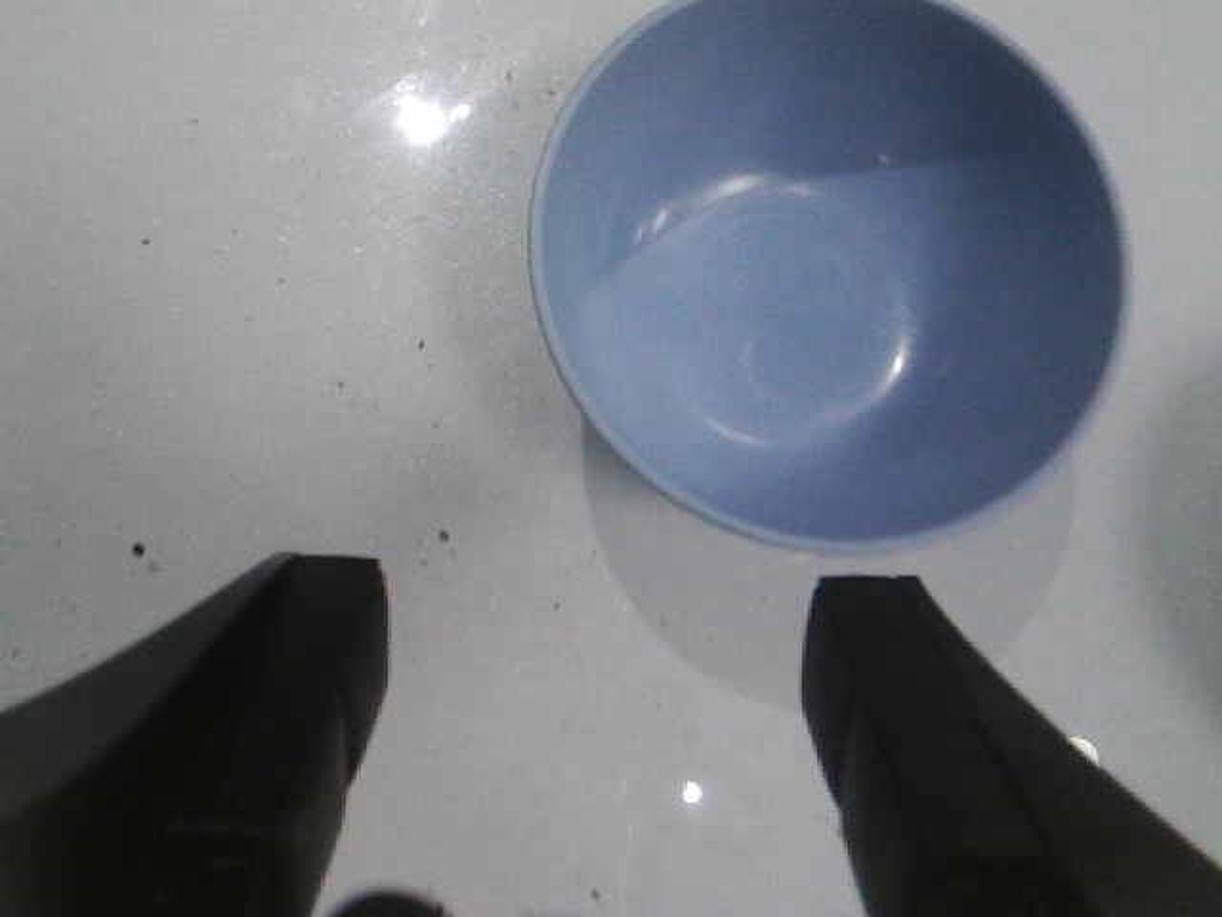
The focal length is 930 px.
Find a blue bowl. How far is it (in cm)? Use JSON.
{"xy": [825, 234], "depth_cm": 26.3}
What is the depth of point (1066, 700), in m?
0.245
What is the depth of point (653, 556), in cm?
24.8
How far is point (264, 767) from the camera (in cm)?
8.0
